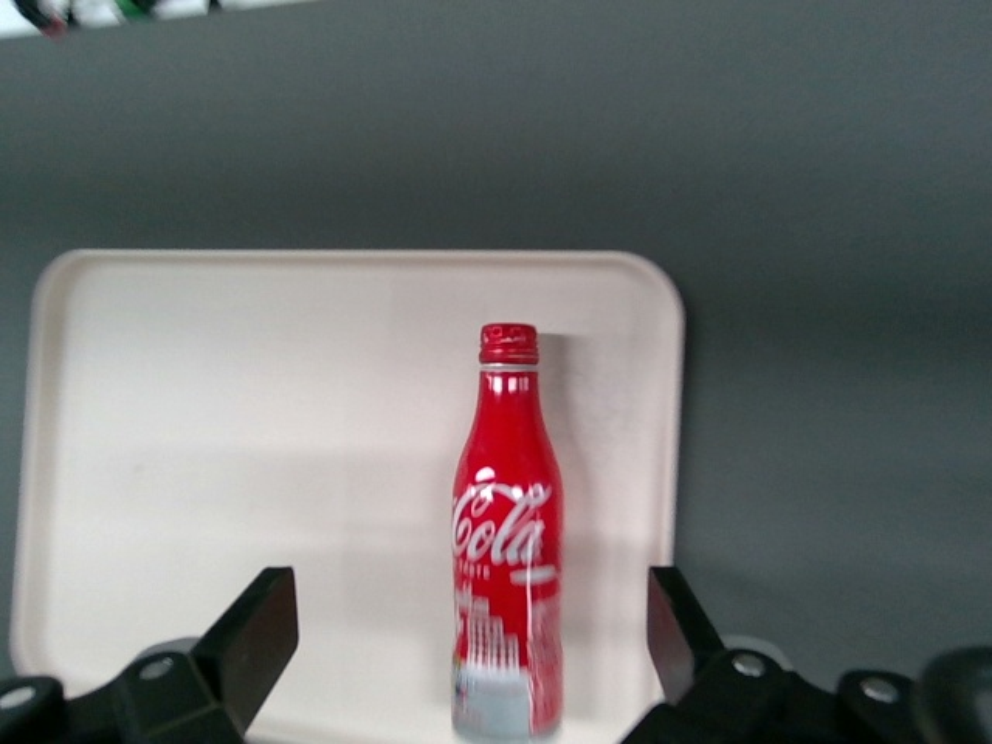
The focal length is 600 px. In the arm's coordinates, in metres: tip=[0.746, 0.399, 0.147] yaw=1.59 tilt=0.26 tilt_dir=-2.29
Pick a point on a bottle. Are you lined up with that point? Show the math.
Bottle: at (507, 529)
Spot straight below the gripper: (535, 498)
Error right in the image ≈ -0.012 m
Error up in the image ≈ -0.014 m
Image right, in the arm's axes = (cos(yaw), sin(yaw)) = (cos(1.59), sin(1.59)) = (-0.019, 1.000)
Image up, in the arm's axes = (-sin(yaw), cos(yaw)) = (-1.000, -0.019)
Move = error right * image right + error up * image up = -0.012 * (-0.019, 1.000) + (-0.014) * (-1.000, -0.019) = (0.014, -0.012) m
Goal = tip + move = (0.746, 0.399) + (0.014, -0.012) = (0.760, 0.387) m
Length of the move = sqrt(0.014^2 + (-0.012)^2) = 0.018 m
Lined up (within 0.02 m)? 0.018 < 0.02, so yes
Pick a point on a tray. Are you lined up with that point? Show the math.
Tray: at (234, 436)
Spot straight below the gripper: (535, 498)
Error right in the image ≈ -0.186 m
Error up in the image ≈ 0.028 m
Image right, in the arm's axes = (cos(yaw), sin(yaw)) = (cos(1.59), sin(1.59)) = (-0.019, 1.000)
Image up, in the arm's axes = (-sin(yaw), cos(yaw)) = (-1.000, -0.019)
Move = error right * image right + error up * image up = -0.186 * (-0.019, 1.000) + 0.028 * (-1.000, -0.019) = (-0.024, -0.187) m
Goal = tip + move = (0.746, 0.399) + (-0.024, -0.187) = (0.722, 0.212) m
Length of the move = sqrt((-0.024)^2 + (-0.187)^2) = 0.189 m
Lined up (within 0.02 m)? 0.189 >= 0.02, so no
